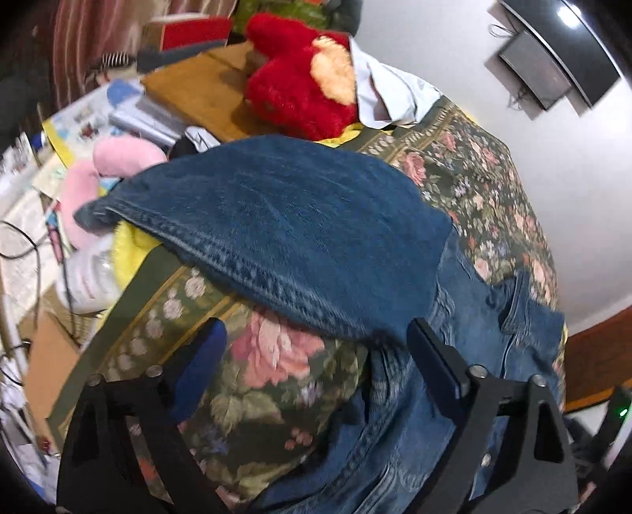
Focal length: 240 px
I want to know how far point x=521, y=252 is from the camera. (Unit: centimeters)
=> About 33.4 cm.
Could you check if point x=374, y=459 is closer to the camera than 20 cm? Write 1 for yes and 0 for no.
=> 1
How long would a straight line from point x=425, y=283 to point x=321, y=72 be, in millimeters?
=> About 311 mm.
